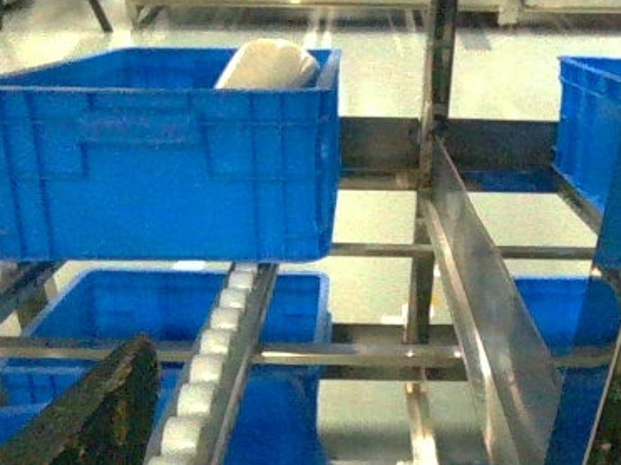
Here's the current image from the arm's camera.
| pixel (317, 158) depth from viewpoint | 598 mm |
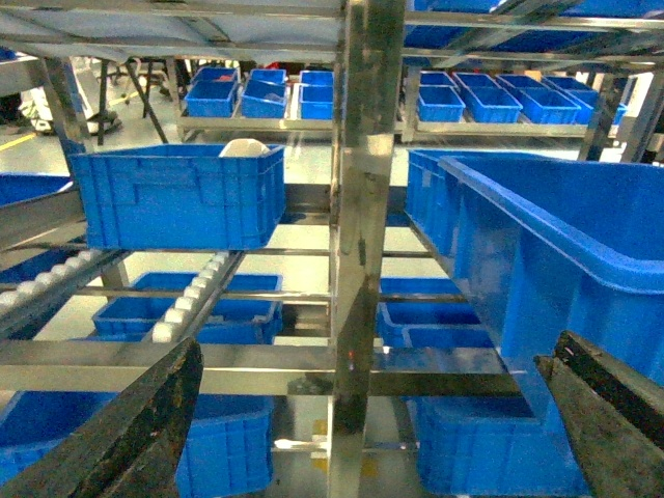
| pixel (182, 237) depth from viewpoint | 721 mm |
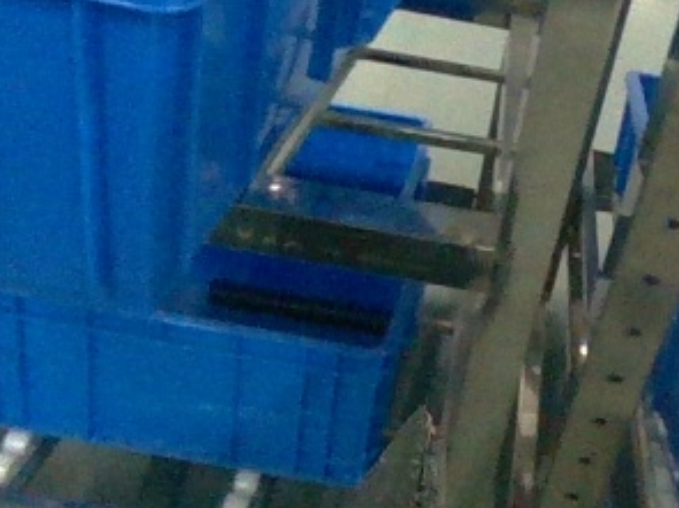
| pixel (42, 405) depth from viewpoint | 947 mm |
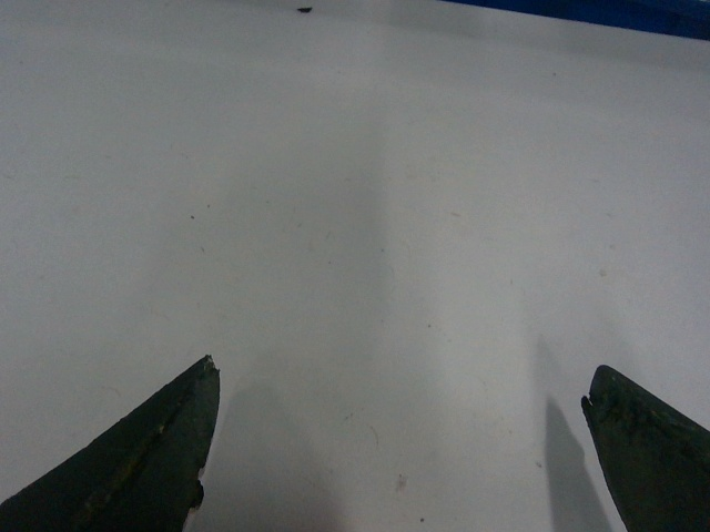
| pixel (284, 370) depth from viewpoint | 114 mm |
